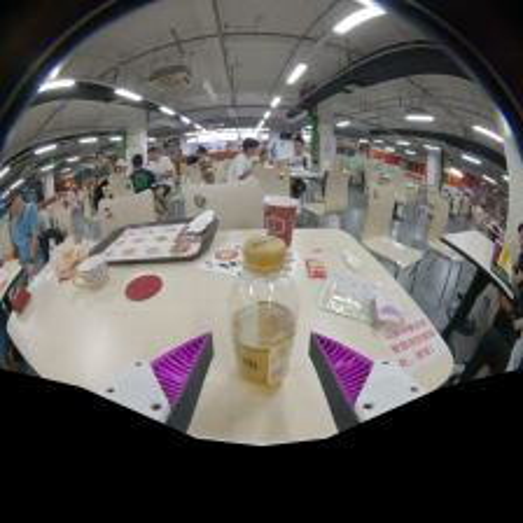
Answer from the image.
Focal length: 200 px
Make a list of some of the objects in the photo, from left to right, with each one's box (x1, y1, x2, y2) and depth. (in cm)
beige chair: [98, 189, 156, 238]; 78.2 cm
beige chair: [103, 177, 135, 198]; 180.3 cm
dark red round coaster: [126, 276, 163, 301]; 37.1 cm
beige chair: [184, 177, 264, 231]; 88.5 cm
crumpled white napkin: [187, 210, 215, 233]; 61.8 cm
plastic bottle: [229, 236, 299, 390]; 14.2 cm
beige chair: [252, 166, 290, 196]; 169.3 cm
red paper cup: [264, 196, 299, 247]; 47.4 cm
beige chair: [301, 170, 348, 229]; 180.1 cm
red sauce packet: [306, 259, 327, 278]; 44.6 cm
clear plastic packet: [318, 273, 381, 325]; 36.3 cm
beige chair: [362, 182, 423, 278]; 126.6 cm

